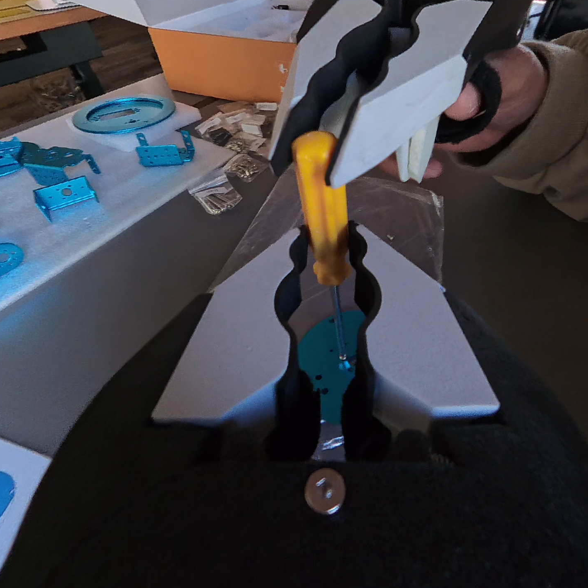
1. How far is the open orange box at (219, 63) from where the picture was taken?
44.8 centimetres
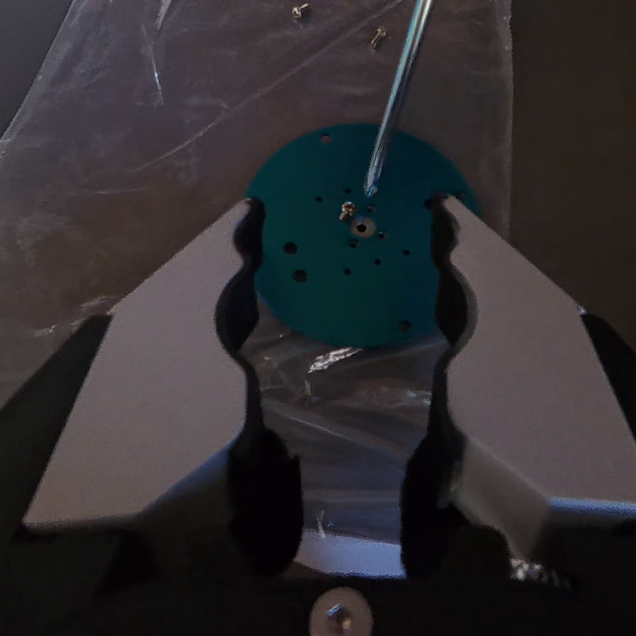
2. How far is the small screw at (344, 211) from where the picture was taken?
17.0 centimetres
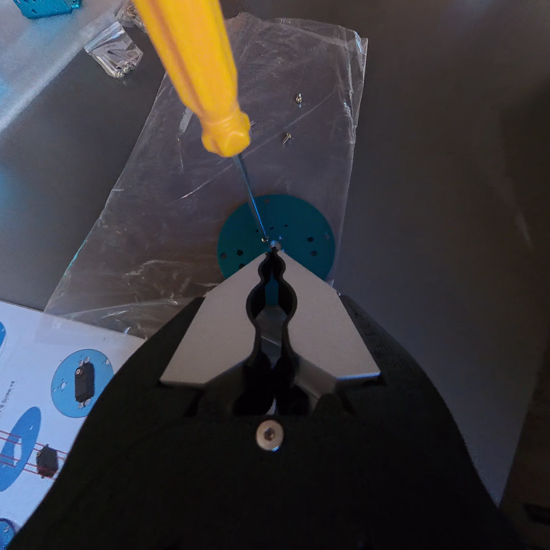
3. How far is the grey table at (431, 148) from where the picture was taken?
17.7 centimetres
